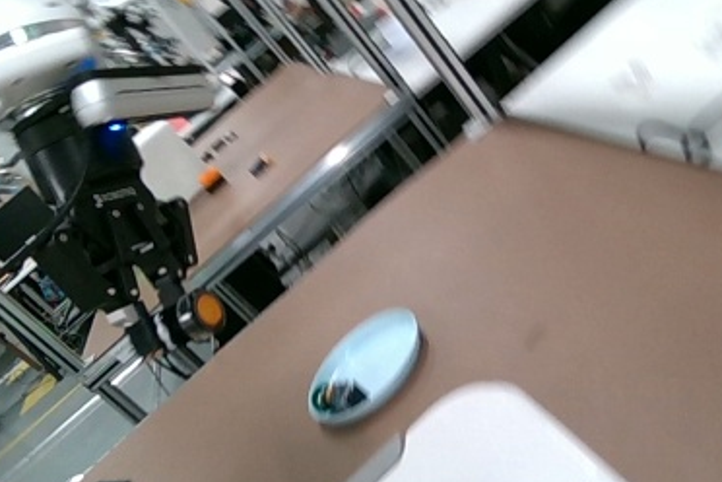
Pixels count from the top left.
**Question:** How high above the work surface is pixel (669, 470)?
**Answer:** 0.0 centimeters

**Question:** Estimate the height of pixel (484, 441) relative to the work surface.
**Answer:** 14.8 centimeters

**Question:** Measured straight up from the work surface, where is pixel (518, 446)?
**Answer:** 14.8 centimeters

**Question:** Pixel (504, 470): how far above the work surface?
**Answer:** 14.7 centimeters

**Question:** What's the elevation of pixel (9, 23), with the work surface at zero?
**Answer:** 55.0 centimeters

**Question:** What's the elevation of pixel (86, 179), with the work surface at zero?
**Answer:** 43.7 centimeters

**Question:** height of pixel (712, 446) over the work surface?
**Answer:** 0.0 centimeters

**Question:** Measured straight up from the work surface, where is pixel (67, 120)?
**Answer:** 47.6 centimeters

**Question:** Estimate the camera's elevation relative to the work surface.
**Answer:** 47.3 centimeters

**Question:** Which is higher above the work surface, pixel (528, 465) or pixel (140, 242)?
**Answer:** pixel (140, 242)

